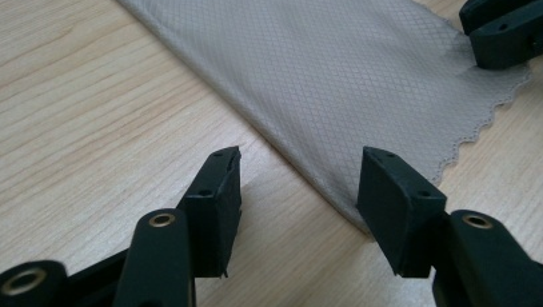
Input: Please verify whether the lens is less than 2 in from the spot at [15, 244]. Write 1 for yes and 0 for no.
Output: 0
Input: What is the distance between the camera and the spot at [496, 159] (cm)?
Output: 11.8 cm
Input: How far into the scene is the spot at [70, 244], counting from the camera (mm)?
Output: 102 mm
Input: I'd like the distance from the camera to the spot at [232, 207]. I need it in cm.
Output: 8.4 cm
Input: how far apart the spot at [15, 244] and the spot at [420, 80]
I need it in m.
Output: 0.170 m
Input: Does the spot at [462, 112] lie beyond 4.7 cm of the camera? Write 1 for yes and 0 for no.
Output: 1
